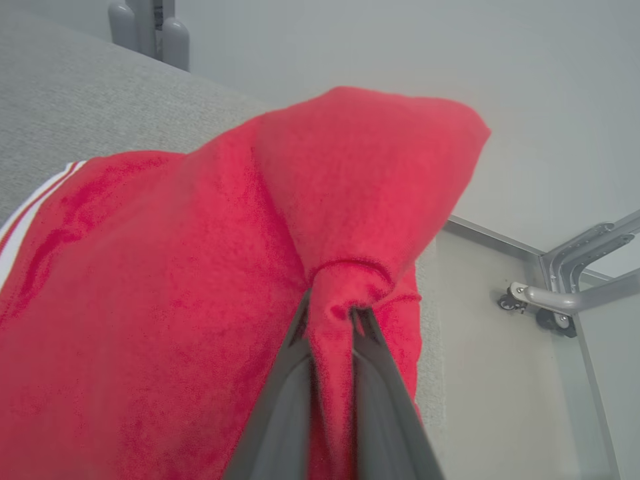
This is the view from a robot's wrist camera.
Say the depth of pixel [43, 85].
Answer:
approx. 23.0 centimetres
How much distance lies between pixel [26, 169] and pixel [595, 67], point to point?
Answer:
approx. 67.2 centimetres
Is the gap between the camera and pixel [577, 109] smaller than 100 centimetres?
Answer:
yes
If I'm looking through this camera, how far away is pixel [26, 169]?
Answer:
approx. 19.4 centimetres
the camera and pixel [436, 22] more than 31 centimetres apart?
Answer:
yes
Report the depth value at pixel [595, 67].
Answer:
approx. 45.5 centimetres
